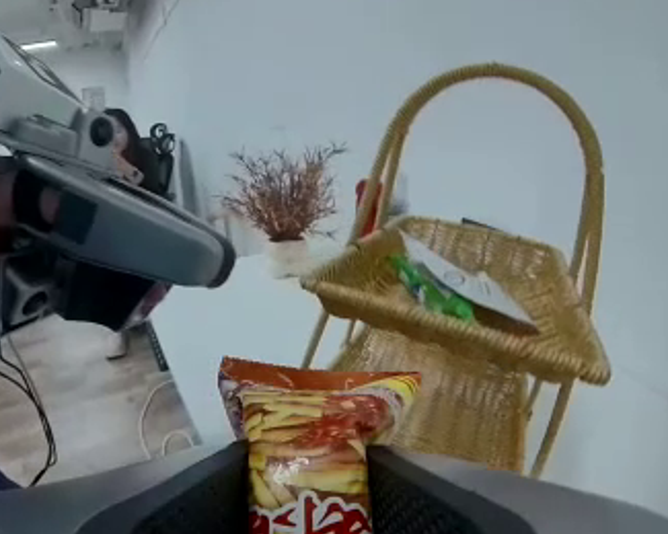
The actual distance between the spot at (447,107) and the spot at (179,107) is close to 2272 mm.
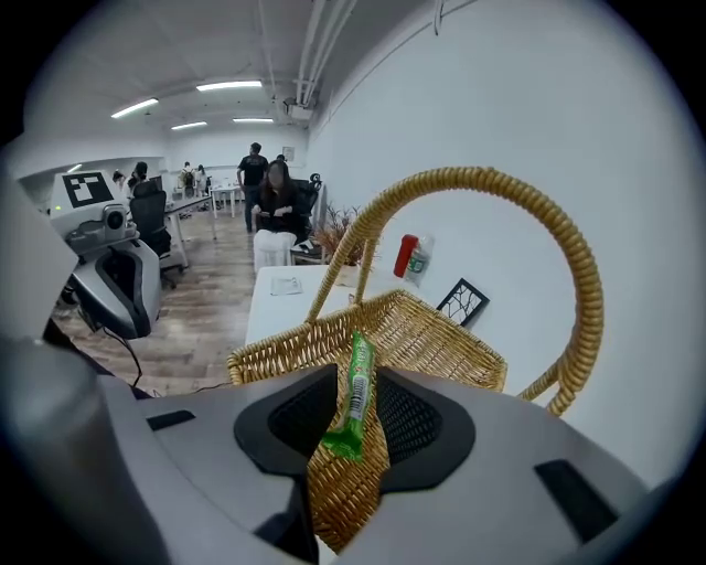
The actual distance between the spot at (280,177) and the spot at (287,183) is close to 85 mm.
